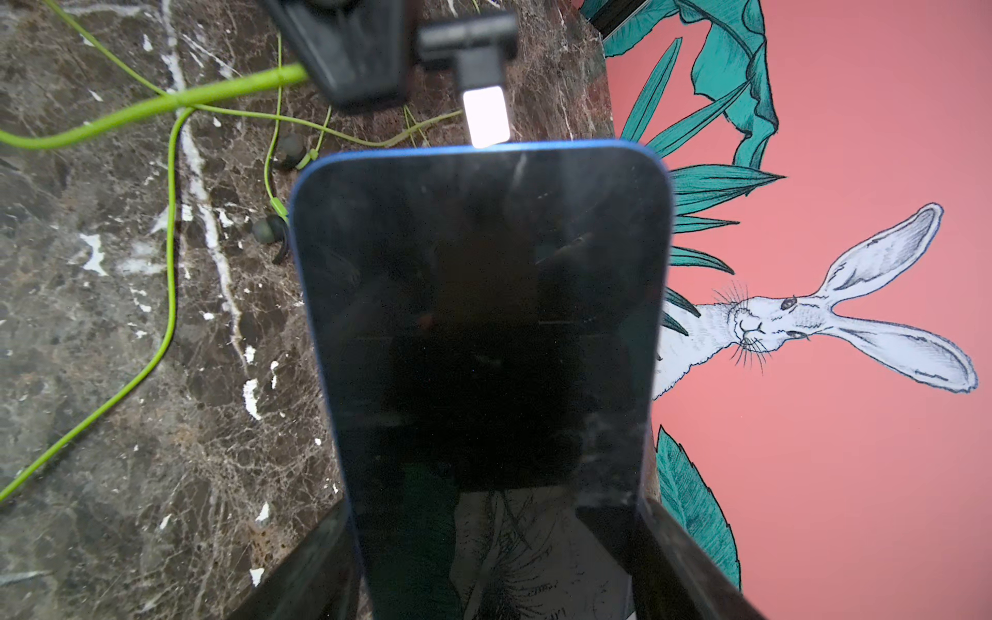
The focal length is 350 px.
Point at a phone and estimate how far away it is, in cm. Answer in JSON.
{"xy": [480, 265], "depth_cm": 6.8}
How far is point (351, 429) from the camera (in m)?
0.078
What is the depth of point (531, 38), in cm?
44.8
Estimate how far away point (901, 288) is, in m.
0.344
